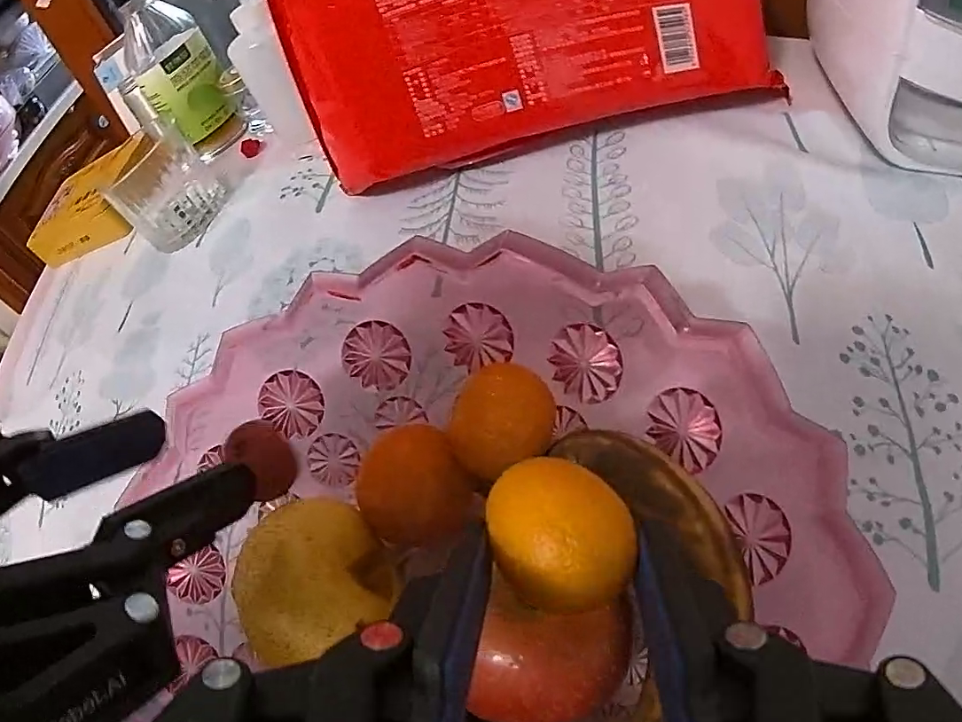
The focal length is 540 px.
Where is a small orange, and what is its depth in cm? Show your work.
Position in the image: (413, 487)
Opposite edges: (380, 436), (441, 538)
Span in pixels = √((441 - 380)² + (538 - 436)²) = 119 px
Actual span ≈ 4.2 cm
Depth = focal length · actual span / span in pixels = 540 · 4.2 / 119 = 19.1 cm
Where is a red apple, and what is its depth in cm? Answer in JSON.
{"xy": [546, 671], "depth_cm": 13.8}
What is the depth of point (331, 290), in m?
0.196
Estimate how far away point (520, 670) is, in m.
0.139
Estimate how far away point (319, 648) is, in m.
0.141
